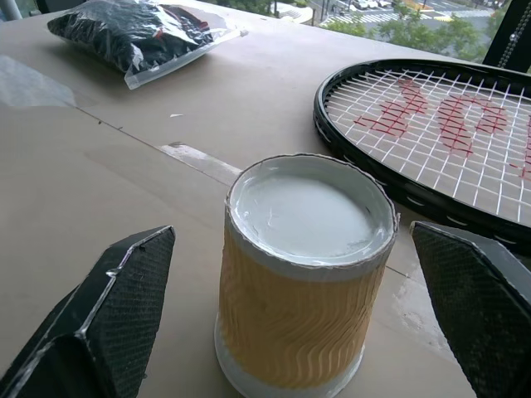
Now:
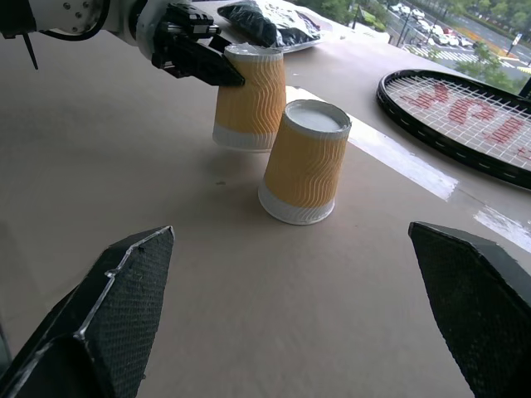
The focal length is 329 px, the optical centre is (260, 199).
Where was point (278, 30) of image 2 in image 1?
[134, 43]
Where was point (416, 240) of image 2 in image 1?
on the gripper
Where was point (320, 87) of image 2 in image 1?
[218, 131]
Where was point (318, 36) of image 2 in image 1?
[205, 40]
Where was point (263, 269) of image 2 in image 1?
out of view
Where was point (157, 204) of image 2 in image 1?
out of view
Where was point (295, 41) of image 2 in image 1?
[168, 56]
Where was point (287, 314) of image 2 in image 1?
out of view
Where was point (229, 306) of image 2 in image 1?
out of view
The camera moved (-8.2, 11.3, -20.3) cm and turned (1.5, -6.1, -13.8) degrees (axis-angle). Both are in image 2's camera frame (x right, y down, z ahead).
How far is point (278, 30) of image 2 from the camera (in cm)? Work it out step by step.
Same point in image 1: (134, 43)
Lens distortion: small
With the camera's turn undone = (134, 43) rotated by (-1.5, 6.1, 13.8) degrees = (211, 37)
Disparity in x = 211 - 278 = -67 px
Pixels from centre = 211 - 260 = -49 px
Depth = (focal length × move right - pixels from centre × move ahead) / disparity = (329 × (-8.2) - (-49) × (-20.3)) / (-67) = (-2697.8 - 994.7) / (-67) = -3692.5 / (-67) = 55.1 cm
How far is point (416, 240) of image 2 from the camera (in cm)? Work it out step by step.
Same point in image 1: it moves with the camera, so can't triangulate
Depth by eye ≈ 9.8 cm
